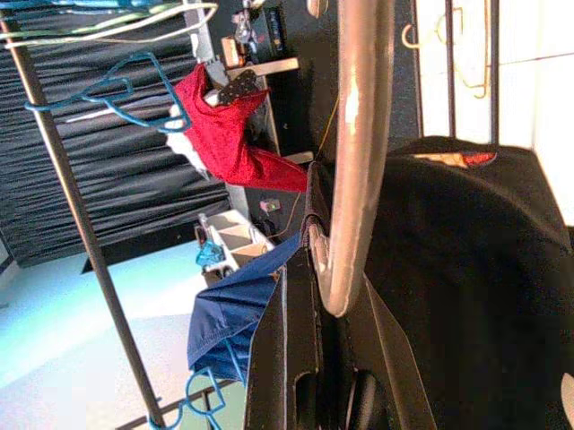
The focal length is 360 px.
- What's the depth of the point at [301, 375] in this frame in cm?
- Approx. 6.5 centimeters.
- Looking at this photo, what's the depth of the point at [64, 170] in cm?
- Approx. 59.4 centimeters.
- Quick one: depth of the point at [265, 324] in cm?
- Approx. 7.5 centimeters.
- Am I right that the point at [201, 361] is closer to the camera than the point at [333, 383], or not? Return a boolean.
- False
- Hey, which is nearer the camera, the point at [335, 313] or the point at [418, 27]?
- The point at [335, 313].
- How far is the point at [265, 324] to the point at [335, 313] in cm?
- Approx. 1.5 centimeters.
